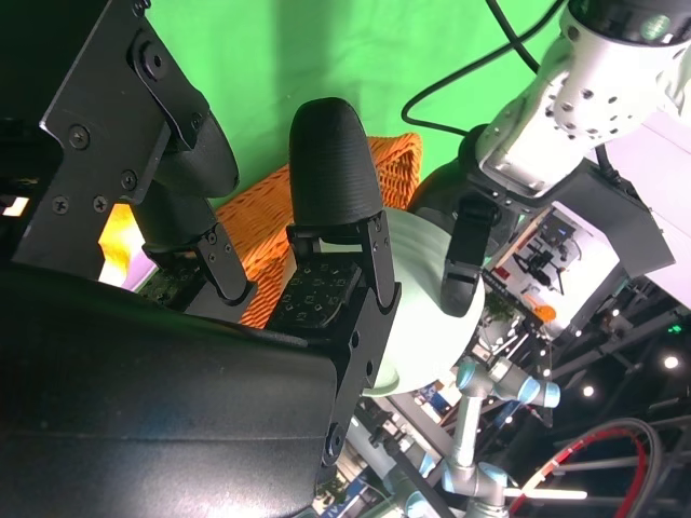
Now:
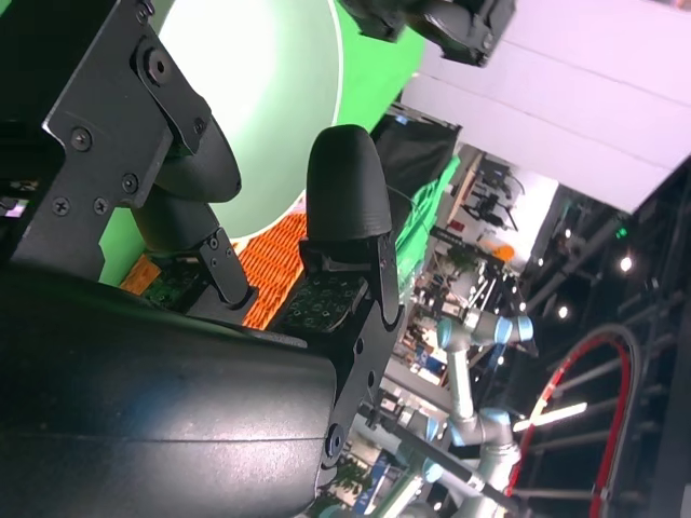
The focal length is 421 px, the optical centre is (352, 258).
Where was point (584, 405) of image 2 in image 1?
[584, 493]
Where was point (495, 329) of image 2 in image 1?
[520, 386]
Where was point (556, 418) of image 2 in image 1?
[550, 496]
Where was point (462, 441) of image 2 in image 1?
[452, 488]
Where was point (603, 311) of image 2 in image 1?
[631, 403]
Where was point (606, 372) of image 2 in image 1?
[617, 467]
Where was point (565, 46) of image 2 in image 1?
[669, 124]
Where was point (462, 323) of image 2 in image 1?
[489, 370]
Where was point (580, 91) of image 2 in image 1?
[673, 172]
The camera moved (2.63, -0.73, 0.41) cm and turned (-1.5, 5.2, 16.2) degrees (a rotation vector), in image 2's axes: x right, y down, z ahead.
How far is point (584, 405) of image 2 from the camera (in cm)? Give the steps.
In image 1: (584, 493)
Lens distortion: small
Corrected for the turn = (584, 493) rotated by (1.5, -5.2, -16.2) degrees = (585, 404)
Shift in x = 585 - 584 = 1 px, too small to triangulate
Depth ≈ 438.1 cm
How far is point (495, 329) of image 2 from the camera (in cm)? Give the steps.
In image 1: (520, 386)
Lens distortion: small
Corrected for the turn = (520, 386) rotated by (1.5, -5.2, -16.2) degrees = (503, 326)
Shift in x = 503 - 495 = 8 px, too small to triangulate
Depth ≈ 118.7 cm
